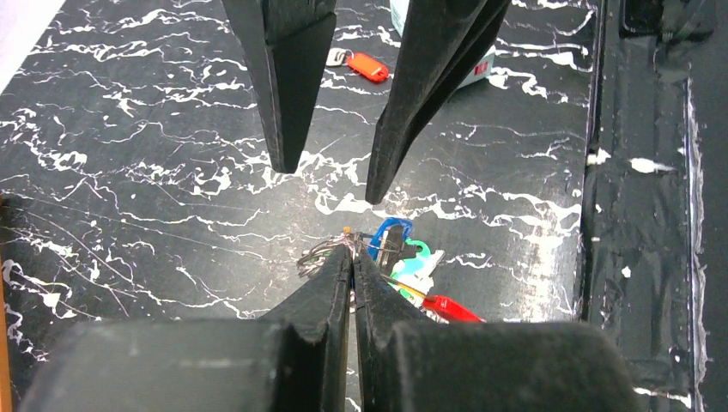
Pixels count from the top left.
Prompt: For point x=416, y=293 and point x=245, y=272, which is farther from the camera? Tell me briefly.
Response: Point x=245, y=272 is farther.

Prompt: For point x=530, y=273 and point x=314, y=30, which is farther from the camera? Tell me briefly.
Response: Point x=530, y=273 is farther.

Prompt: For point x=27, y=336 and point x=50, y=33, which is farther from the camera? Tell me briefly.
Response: Point x=50, y=33 is farther.

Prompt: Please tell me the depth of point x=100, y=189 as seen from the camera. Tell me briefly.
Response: Point x=100, y=189 sits about 39.2 centimetres away.

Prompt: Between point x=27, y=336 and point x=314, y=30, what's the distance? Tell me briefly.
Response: Around 40.7 centimetres.

